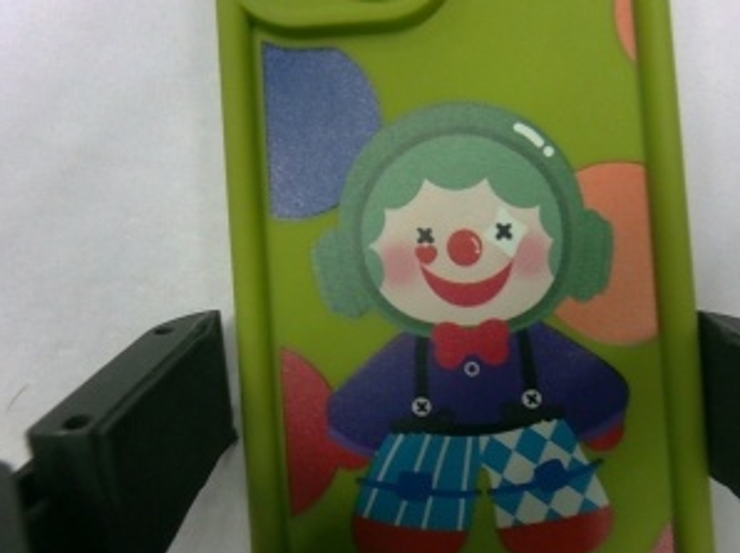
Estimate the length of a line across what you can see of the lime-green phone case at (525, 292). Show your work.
True size: about 6.9 cm
Edges: (236, 310), (689, 283)
Size in the image = sqrt((689 - 236)^2 + (310 - 283)^2) = 454 px
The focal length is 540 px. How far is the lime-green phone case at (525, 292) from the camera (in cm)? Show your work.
Distance = focal length * true size / size in the image = 540 * 6.9 / 454 = 8.2 cm
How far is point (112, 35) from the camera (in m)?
0.103
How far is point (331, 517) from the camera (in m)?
0.082
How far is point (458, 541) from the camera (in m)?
0.081
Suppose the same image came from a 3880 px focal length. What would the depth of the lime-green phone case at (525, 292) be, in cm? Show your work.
Distance = focal length * true size / size in the image = 3880 * 6.9 / 454 = 59.0 cm
